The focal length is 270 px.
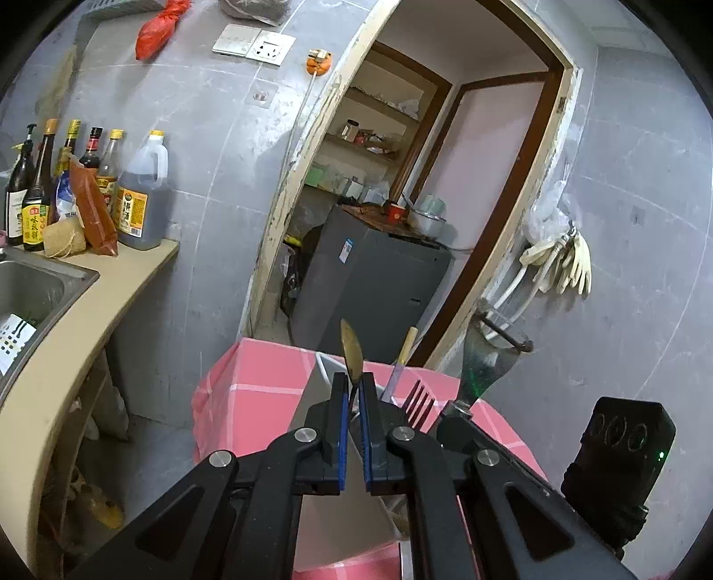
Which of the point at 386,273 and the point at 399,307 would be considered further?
the point at 399,307

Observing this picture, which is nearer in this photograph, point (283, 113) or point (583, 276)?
point (283, 113)

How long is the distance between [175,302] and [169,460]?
0.608m

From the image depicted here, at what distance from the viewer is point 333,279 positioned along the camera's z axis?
4.033 ft

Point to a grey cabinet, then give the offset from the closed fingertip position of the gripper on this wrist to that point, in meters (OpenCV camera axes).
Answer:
(374,281), offset (0.097, -0.158, 1.038)

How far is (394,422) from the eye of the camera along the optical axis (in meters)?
0.093

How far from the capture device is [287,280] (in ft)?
5.327

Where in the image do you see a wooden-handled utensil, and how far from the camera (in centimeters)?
(402, 362), 20.8 centimeters

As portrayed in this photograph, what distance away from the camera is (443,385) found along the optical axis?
0.472 m

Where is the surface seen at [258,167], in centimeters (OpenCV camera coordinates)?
(-20.6, -31.4, 52.1)

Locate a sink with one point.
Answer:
[31,286]

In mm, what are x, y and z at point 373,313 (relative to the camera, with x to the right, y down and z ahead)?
(96, 14, 1259)

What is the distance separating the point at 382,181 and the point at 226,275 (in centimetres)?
158.9

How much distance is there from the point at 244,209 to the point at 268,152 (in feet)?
0.458

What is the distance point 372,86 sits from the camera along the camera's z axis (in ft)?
4.809

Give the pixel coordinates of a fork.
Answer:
(419,395)

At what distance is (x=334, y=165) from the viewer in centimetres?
175.3

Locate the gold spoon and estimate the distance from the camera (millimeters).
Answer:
(351, 353), 118 millimeters

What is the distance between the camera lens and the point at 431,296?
133.5cm

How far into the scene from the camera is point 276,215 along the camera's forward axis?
0.600 metres

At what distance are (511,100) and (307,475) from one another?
171.4 cm

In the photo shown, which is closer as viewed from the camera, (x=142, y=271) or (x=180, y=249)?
(x=142, y=271)
